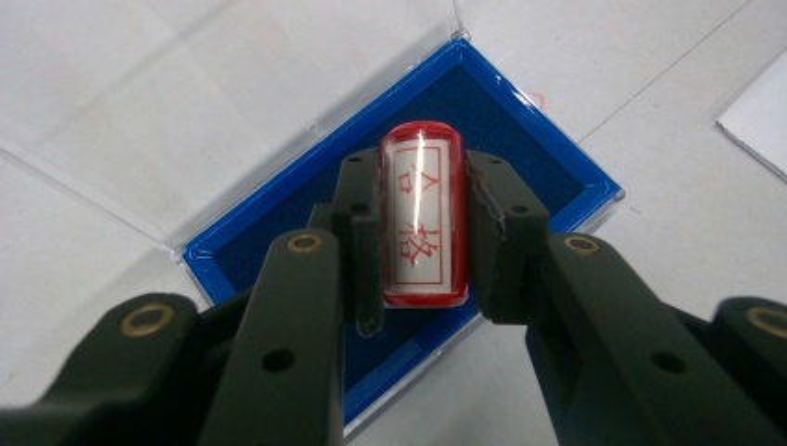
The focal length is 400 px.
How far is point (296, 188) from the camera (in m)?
0.15
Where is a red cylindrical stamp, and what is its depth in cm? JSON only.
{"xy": [422, 153], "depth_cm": 10.5}
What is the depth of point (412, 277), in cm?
10.2
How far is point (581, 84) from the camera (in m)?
0.16
